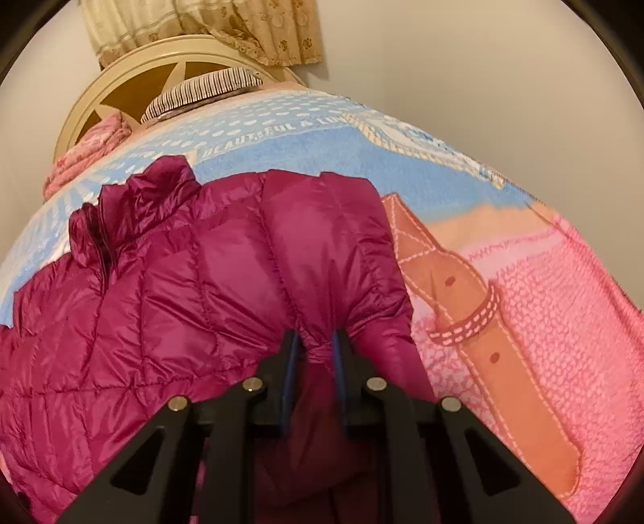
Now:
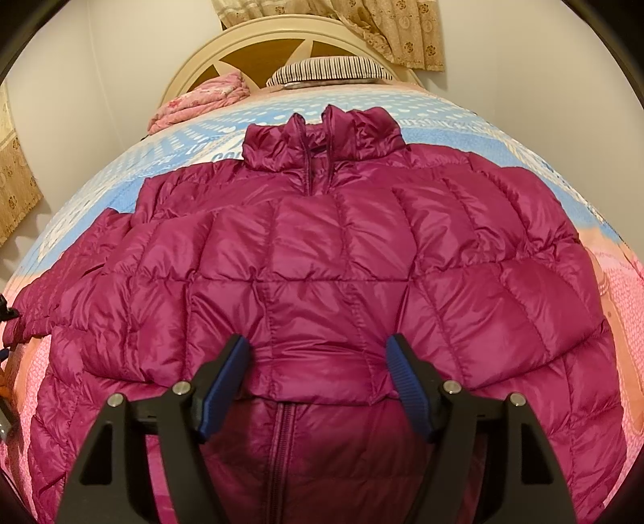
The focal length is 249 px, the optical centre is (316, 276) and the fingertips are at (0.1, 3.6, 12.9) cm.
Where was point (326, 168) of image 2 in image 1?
[112, 257]
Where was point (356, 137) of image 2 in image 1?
[132, 210]
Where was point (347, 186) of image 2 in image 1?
[126, 274]
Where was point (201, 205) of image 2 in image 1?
[42, 320]
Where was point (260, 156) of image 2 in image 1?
[77, 252]
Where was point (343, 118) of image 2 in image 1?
[112, 197]
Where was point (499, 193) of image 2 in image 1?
[259, 241]
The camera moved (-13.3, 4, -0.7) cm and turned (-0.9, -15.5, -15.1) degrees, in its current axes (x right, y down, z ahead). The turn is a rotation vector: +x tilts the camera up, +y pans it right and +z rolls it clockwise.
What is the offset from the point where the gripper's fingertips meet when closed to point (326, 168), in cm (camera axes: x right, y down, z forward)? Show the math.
In image 1: (112, 257)
Lens distortion: too large to triangulate
Depth ≈ 22.2 cm
Right of the camera ≈ 1.0 cm
Down from the camera ≈ -10.3 cm
From the fingertips = (right, down, depth) - fingertips = (1.0, -10.3, 22.2) - (0.1, 3.6, 12.9) = (0.9, -13.9, 9.3) cm
Between the fingers? no
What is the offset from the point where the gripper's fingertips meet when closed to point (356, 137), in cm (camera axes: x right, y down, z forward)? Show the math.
In image 1: (132, 210)
Lens distortion: too large to triangulate
Depth ≈ 21.7 cm
Right of the camera ≈ 3.9 cm
Down from the camera ≈ -13.7 cm
From the fingertips = (right, down, depth) - fingertips = (3.9, -13.7, 21.7) - (0.1, 3.6, 12.9) = (3.8, -17.3, 8.8) cm
Between the fingers? no
